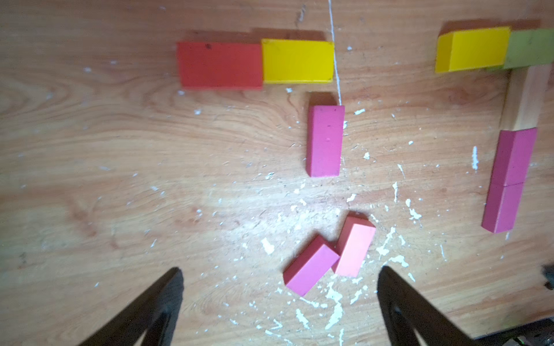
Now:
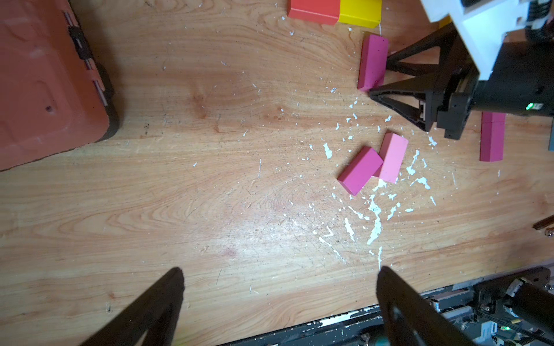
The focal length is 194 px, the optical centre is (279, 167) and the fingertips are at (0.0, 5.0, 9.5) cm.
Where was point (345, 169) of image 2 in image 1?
[293, 263]
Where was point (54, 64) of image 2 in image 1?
out of view
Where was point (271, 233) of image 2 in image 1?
[206, 335]
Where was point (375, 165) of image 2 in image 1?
[330, 261]
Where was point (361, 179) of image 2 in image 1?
[313, 277]
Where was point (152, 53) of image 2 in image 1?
[1, 172]
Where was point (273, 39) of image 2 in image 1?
[171, 124]
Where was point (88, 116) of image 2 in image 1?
out of view
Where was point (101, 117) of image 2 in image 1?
out of view
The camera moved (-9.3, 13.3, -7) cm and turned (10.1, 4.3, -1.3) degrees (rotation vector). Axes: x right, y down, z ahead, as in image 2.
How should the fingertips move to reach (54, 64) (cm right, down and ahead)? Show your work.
In image 1: out of view, so can't triangulate
Depth: about 13.7 cm
Right of the camera: about -16.0 cm
Down from the camera: about -6.8 cm
Offset = (right, down, depth) - fingertips = (-16.0, -6.8, 13.7) - (0.0, 5.0, 9.5) = (-16.0, -11.8, 4.2) cm
Between the fingers? no
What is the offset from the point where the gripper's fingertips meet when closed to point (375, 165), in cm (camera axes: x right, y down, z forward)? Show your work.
In image 1: (330, 261)
Lens distortion: small
Without the rotation = (330, 261) rotated by (-10.1, -4.3, 1.3) degrees = (317, 307)
Shift in y = 307 - 165 = 142 px
Pixels from centre = 307 - 167 = 140 px
Depth = (focal length * move down - pixels from centre * move ahead) / shift = (194 * 13.3 - 140 * (-7)) / 142 = (2580.2 - (-980)) / 142 = 3560.2 / 142 = 25.1 cm
Right of the camera = (x - centre x) * depth / focal length = (375 - 279) * 25.1 / 194 = 12.4 cm
Down from the camera = (y - centre y) * depth / focal length = (165 - 167) * 25.1 / 194 = -0.3 cm
Offset = (right, down, depth) - fingertips = (12.4, -0.3, 25.1) - (0.0, 5.0, 9.5) = (12.4, -5.3, 15.6) cm
Between the fingers? no
